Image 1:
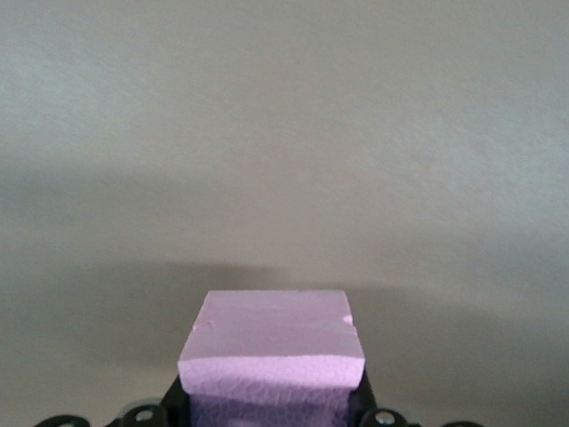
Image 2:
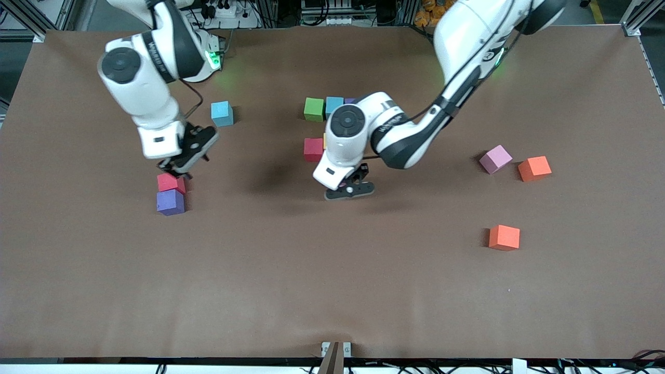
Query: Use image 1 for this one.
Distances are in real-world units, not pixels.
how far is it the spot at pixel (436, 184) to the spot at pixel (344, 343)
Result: 15.2 cm
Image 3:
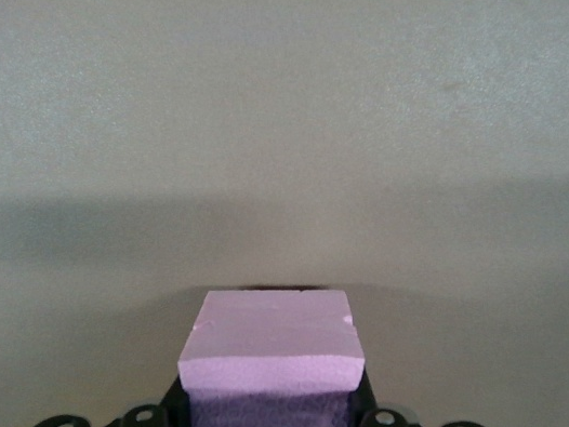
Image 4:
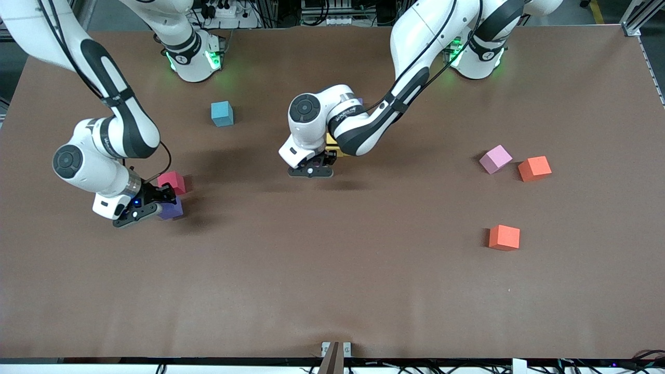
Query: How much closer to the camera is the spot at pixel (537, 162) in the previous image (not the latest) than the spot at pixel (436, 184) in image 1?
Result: 6.6 cm
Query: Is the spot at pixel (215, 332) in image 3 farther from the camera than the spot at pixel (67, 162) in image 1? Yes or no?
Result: no
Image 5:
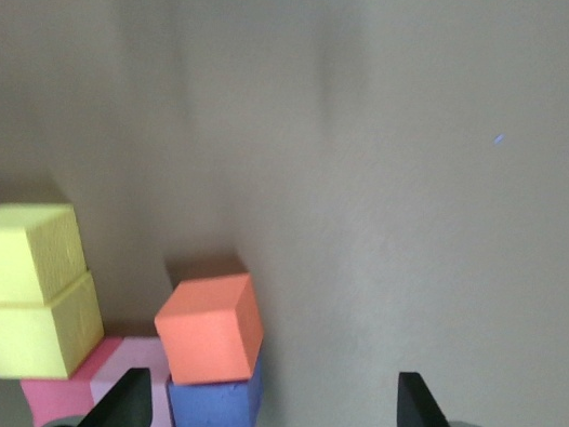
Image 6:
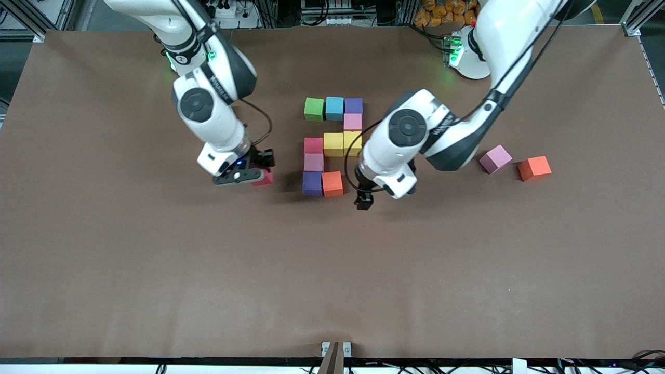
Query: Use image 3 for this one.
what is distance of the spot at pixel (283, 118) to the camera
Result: 19.0 cm
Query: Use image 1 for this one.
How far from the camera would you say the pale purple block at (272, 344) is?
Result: 13.4 cm
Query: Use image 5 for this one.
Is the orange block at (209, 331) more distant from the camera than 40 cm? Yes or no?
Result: no
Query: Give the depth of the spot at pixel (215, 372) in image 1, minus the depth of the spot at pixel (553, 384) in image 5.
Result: -22.8 cm
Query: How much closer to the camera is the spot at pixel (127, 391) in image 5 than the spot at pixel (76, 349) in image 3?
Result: 7.9 cm
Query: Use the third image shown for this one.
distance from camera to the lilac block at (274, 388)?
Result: 12.7 cm
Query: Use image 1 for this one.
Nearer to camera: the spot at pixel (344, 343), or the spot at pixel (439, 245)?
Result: the spot at pixel (344, 343)
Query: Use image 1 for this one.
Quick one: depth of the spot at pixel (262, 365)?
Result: 12.7 cm
